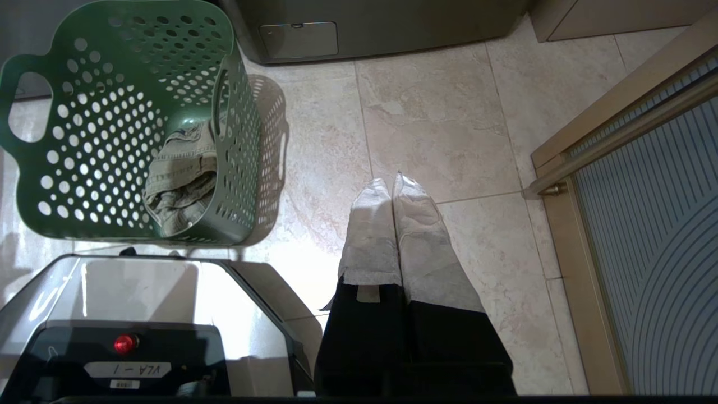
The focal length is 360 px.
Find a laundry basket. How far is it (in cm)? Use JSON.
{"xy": [141, 68], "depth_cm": 67.8}
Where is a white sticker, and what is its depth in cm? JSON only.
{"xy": [115, 383], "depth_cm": 47.9}
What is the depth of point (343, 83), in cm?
85.3
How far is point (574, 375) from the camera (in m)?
0.71
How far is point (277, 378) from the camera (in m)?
0.47
